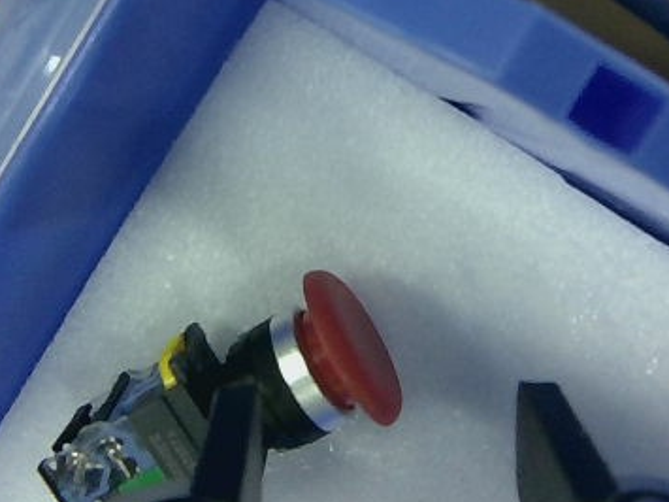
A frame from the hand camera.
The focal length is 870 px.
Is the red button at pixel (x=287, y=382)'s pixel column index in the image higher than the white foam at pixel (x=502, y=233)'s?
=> no
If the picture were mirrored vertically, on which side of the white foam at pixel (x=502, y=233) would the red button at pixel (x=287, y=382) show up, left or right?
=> left
